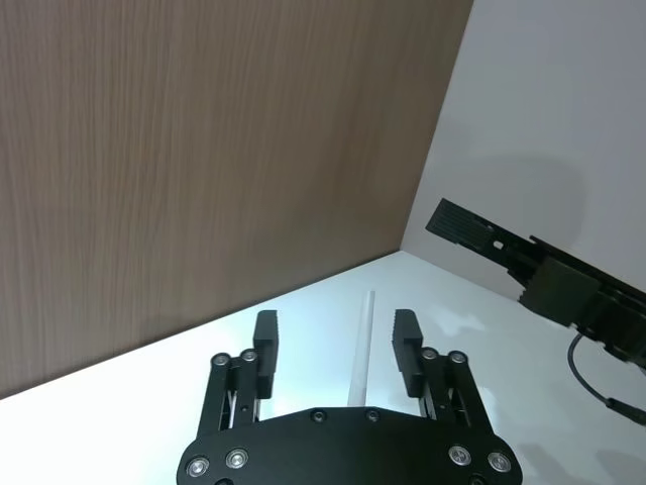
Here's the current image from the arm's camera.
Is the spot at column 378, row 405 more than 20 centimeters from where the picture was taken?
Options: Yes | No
Yes
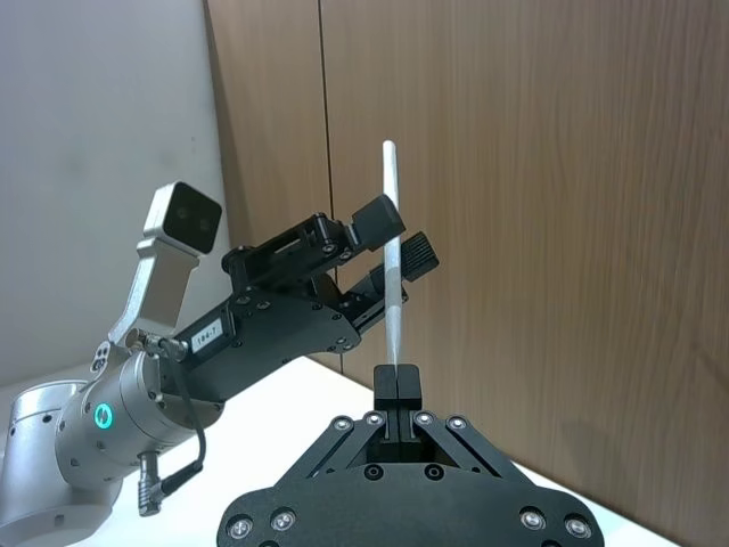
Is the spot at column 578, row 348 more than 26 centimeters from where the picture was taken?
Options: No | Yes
Yes
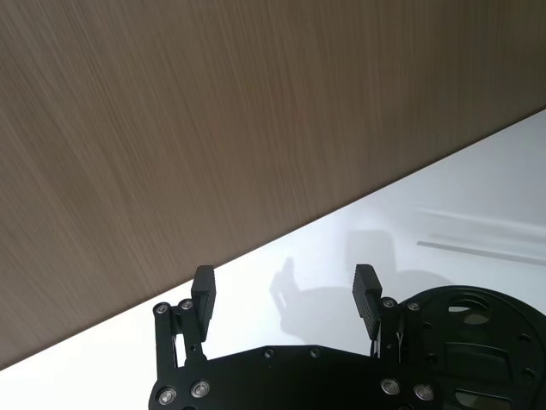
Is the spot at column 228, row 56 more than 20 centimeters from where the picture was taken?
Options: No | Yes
Yes
